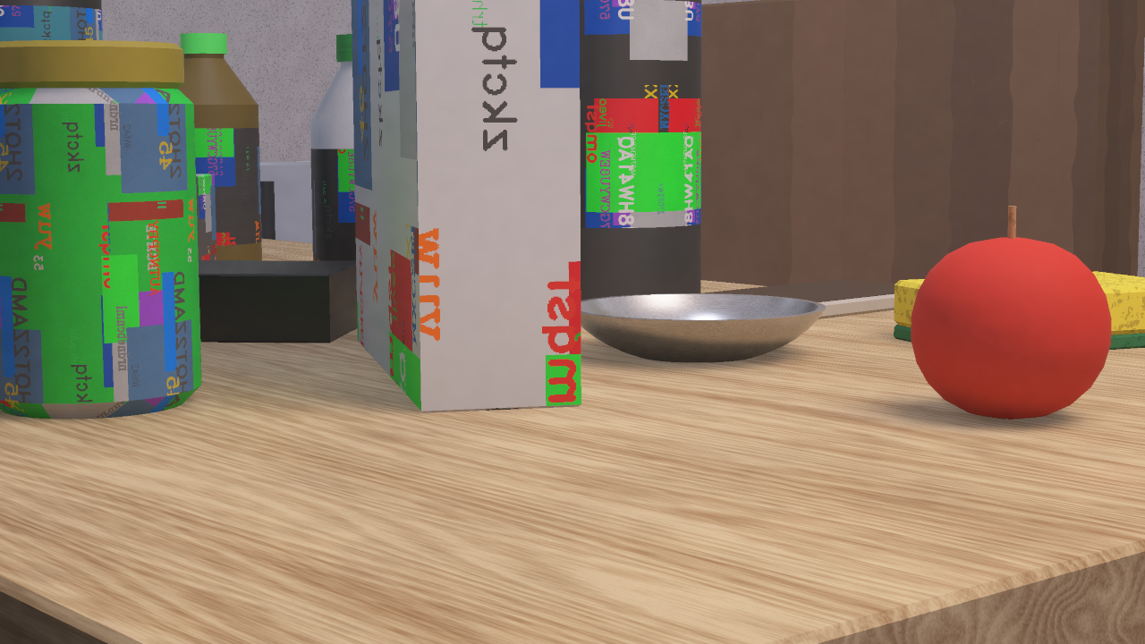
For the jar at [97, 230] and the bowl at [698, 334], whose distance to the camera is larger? the bowl
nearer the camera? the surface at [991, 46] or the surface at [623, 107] the surface at [623, 107]
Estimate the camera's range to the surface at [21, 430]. 0.566 meters
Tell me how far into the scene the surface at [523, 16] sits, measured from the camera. 0.587 meters
